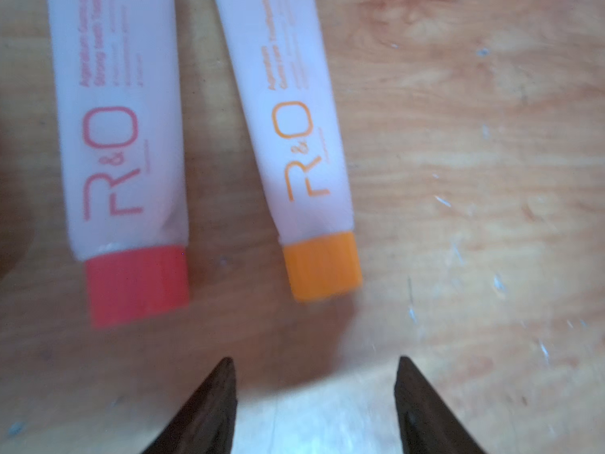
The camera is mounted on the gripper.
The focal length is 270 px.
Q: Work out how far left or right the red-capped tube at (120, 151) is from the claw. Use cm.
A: From here, 6.0 centimetres left.
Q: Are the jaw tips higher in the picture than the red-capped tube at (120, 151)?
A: No.
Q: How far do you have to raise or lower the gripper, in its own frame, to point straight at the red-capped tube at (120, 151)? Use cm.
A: It's 6.8 centimetres up in the gripper's frame.
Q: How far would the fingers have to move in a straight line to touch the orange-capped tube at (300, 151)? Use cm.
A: 7.4 centimetres in a straight line.
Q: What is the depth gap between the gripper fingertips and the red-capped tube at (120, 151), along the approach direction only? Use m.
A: Approximately 0.022 metres.
